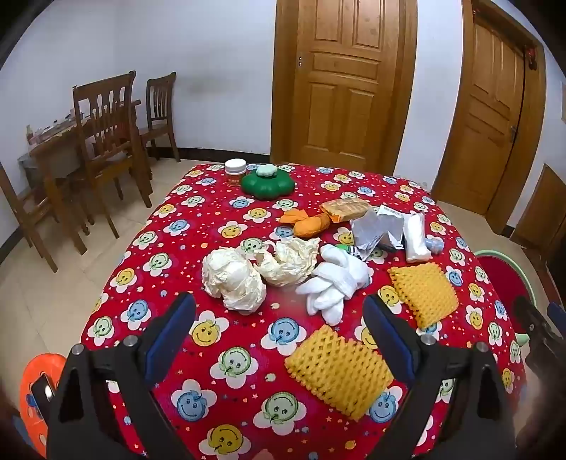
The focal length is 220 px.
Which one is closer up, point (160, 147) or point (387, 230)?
point (387, 230)
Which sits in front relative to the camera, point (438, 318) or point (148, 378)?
point (148, 378)
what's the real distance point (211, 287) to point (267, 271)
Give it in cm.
5.6 centimetres
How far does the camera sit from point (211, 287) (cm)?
18.8 centimetres
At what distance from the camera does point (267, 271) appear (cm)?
20.7 centimetres
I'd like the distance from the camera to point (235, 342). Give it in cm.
17.7 centimetres
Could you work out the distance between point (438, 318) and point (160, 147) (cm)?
246.7 centimetres
